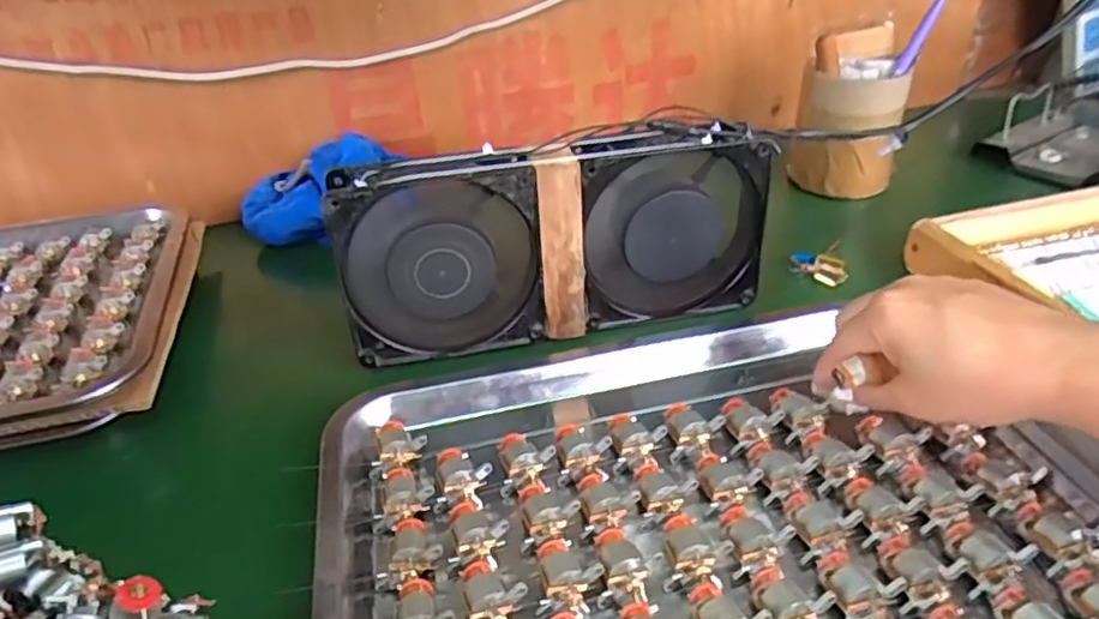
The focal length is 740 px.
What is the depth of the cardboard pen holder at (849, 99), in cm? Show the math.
Opposite edges: (886, 19), (847, 199)
Actual span ≈ 15.4 cm
Span in the image = √((886 - 847)² + (199 - 19)²) = 184 px
Depth = focal length × actual span / span in the image = 740 × 15.4 / 184 = 61.9 cm
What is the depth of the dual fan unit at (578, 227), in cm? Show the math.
Opposite edges: (337, 273), (766, 204)
Actual span ≈ 27.3 cm
Span in the image = √((766 - 337)² + (273 - 204)²) = 435 px
Depth = focal length × actual span / span in the image = 740 × 27.3 / 435 = 46.4 cm
